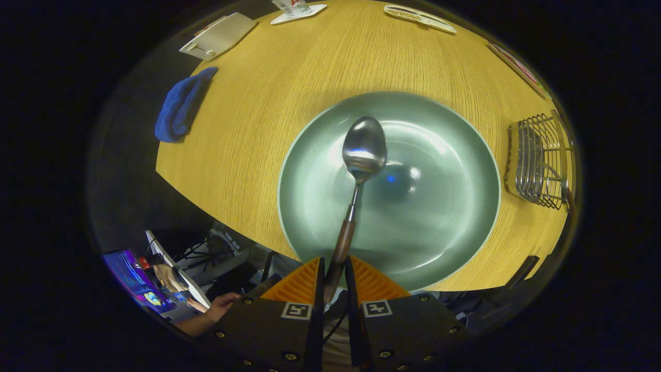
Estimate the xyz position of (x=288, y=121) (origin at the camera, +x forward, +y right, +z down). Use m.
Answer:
(0.160, -0.050, -0.082)

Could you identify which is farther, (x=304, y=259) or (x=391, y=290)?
(x=304, y=259)

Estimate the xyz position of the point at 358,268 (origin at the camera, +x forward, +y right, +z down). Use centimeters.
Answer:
(11.4, 1.8, 7.2)

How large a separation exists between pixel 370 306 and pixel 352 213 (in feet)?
0.273

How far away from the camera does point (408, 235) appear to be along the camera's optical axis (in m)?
0.122

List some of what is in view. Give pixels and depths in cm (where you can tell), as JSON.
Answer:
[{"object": "white box", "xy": [219, 35]}, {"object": "pale green plate", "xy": [444, 217], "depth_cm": 11.6}, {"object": "metal spoon", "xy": [363, 155], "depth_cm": 12.5}, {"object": "blue cloth", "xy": [181, 106]}, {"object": "laptop", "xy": [135, 281]}, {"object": "wire cutlery holder", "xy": [539, 163]}]

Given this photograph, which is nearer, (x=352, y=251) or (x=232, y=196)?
(x=352, y=251)

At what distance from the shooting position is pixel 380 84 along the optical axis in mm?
135

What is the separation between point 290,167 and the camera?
133 millimetres

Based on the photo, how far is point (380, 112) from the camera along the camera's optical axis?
0.124m

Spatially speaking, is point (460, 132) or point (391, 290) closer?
point (391, 290)

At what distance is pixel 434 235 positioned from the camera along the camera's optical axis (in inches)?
4.59

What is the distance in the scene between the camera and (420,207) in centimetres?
12.3

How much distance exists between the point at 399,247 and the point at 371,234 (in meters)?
0.029

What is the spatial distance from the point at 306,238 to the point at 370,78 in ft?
0.638

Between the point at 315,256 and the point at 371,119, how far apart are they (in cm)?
14.3

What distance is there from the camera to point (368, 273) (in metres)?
0.107

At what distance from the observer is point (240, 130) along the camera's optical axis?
0.584 feet
